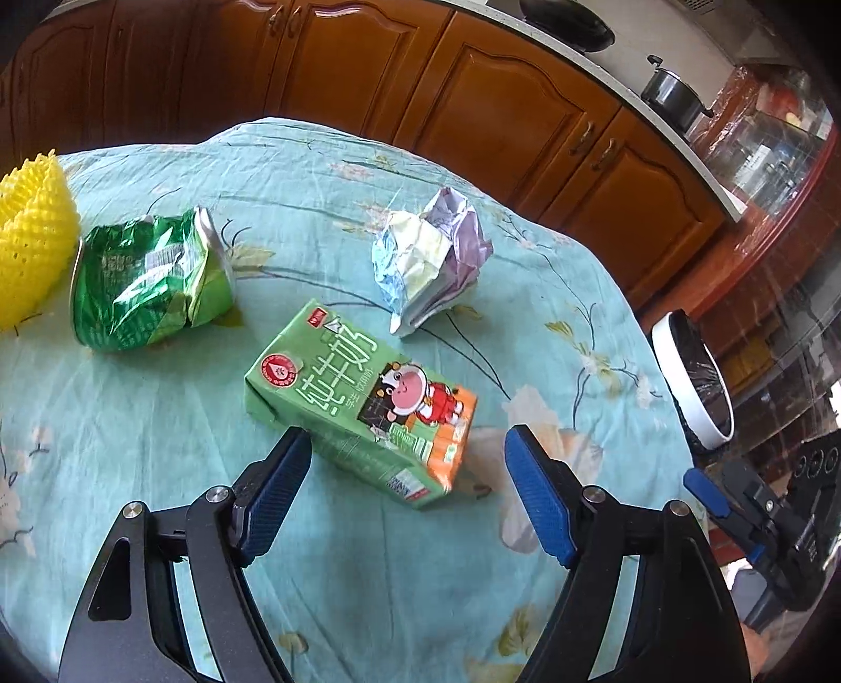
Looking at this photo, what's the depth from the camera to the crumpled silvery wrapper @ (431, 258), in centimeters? 15.7 centimeters
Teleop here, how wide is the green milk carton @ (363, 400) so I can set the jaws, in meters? 0.052 meters
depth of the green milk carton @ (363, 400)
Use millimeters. 115 millimeters
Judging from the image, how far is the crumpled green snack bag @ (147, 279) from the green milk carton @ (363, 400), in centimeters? 11.2 centimeters
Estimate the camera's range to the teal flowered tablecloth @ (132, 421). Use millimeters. 100 millimeters
